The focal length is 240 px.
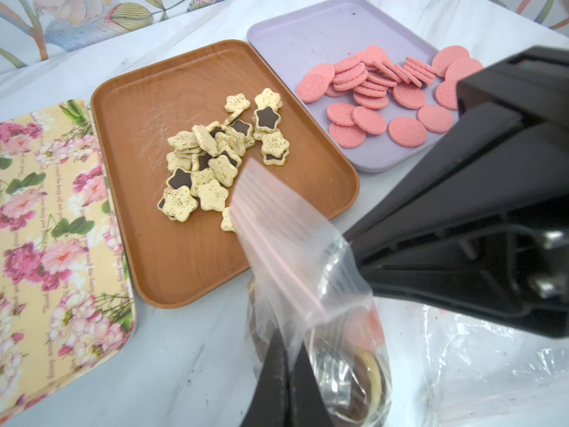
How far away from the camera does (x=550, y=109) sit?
62mm

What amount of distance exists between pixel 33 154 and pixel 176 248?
8.41 inches

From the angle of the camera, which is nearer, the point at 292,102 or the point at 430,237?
the point at 430,237

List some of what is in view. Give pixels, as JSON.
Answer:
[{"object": "clear ziploc bag", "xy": [305, 266]}]

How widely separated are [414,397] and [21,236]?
1.173 ft

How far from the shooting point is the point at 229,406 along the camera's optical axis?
0.171 meters

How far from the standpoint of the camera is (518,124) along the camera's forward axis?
0.066 metres

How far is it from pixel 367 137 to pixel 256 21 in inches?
11.46

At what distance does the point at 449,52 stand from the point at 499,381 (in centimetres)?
35.0

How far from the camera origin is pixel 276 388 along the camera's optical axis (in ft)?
0.219

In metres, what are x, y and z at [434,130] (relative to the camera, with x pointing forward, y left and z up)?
(0.273, -0.174, 0.090)

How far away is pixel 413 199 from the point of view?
79mm

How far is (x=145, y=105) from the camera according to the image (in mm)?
306

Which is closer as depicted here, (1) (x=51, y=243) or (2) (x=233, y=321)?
(2) (x=233, y=321)

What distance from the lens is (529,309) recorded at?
7.3 cm

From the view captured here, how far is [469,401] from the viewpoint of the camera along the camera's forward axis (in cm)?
16.7

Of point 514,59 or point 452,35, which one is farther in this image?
point 452,35

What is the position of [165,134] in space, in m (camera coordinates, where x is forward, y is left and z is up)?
(0.283, 0.140, 0.087)
